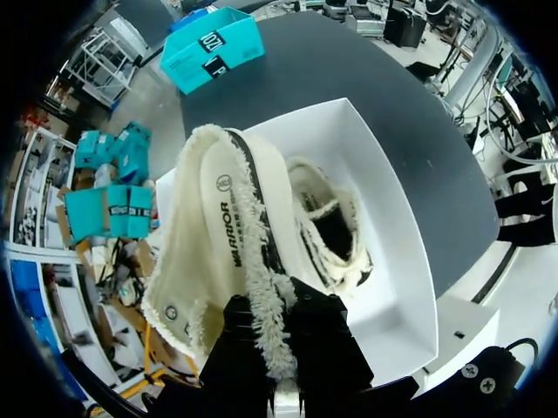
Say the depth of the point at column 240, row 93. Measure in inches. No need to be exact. Roughly 16 in.
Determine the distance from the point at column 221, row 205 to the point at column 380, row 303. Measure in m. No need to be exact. Roughly 0.31 m.
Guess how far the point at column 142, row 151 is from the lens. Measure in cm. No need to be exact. Roughly 130 cm.
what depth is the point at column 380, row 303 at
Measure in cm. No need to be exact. Roughly 27 cm.
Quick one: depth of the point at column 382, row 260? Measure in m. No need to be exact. Roughly 0.29 m.
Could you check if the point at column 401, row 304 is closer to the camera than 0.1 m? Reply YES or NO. NO.
